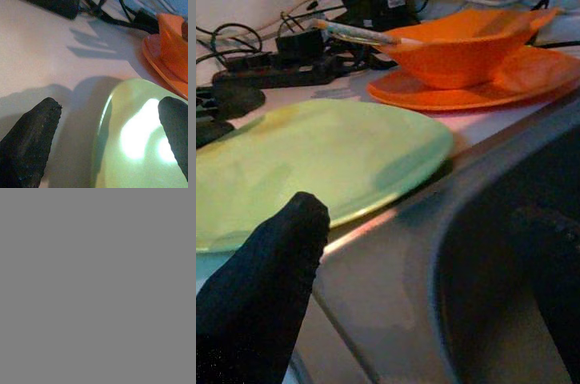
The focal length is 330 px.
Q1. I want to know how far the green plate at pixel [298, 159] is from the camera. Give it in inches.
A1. 10.5

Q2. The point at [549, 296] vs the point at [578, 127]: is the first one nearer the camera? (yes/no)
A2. Yes

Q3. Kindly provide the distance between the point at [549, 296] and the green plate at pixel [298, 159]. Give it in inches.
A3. 8.9

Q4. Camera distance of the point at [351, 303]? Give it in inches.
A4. 5.6

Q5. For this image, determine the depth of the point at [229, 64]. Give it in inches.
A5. 22.8

